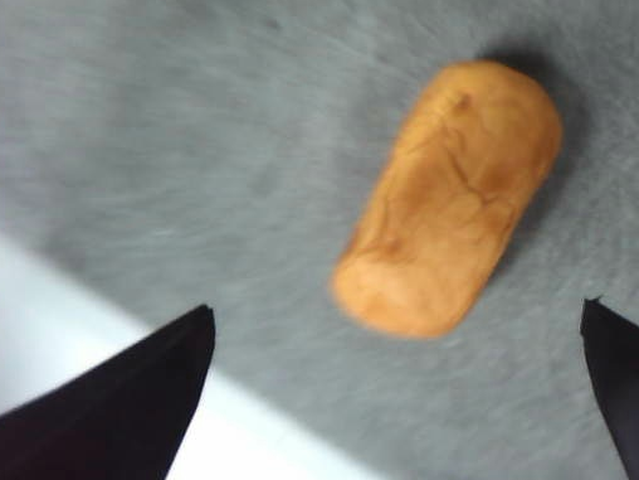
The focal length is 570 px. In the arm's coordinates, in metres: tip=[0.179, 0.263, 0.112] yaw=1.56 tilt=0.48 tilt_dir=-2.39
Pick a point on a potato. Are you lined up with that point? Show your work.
Potato: pixel (449, 200)
Spot straight below the gripper: (451, 283)
Gap right in the picture: about 0.000 m
Gap up in the picture: about 0.024 m
Picture right, in the arm's axes = (cos(yaw), sin(yaw)) = (cos(1.56), sin(1.56)) = (0.011, 1.000)
Picture up, in the arm's axes = (-sin(yaw), cos(yaw)) = (-1.000, 0.011)
Move = gap right * picture right + gap up * picture up = 0.000 * (0.011, 1.000) + 0.024 * (-1.000, 0.011) = (-0.024, 0.000) m
Target = tip + move = (0.179, 0.263) + (-0.024, 0.000) = (0.155, 0.263) m
Distance to move = sqrt((-0.024)^2 + 0.000^2) = 0.024 m
Lined up (within 0.02 m)? 0.024 >= 0.02, so no
